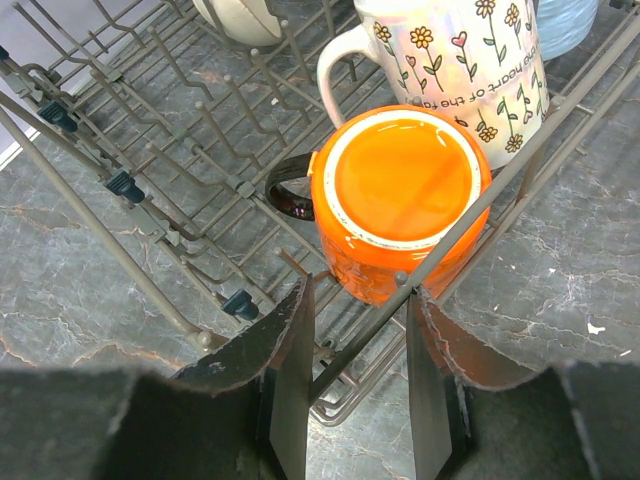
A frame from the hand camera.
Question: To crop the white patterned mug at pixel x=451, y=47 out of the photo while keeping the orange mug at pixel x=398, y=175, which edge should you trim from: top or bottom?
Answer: top

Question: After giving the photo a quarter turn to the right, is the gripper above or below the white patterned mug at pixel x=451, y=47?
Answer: above

